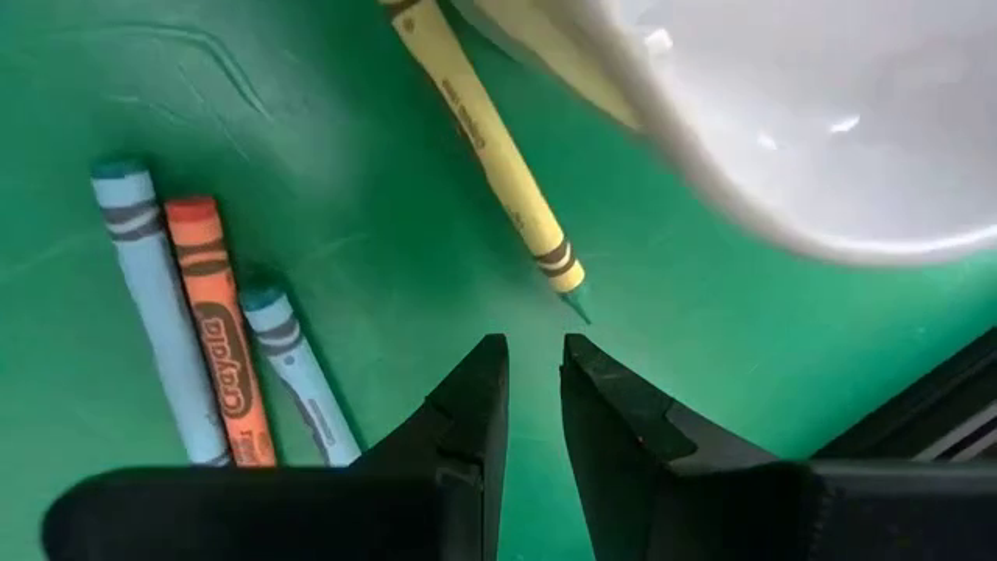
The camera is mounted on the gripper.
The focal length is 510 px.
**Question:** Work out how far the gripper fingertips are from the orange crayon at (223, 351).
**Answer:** 6.9cm from the fingertips.

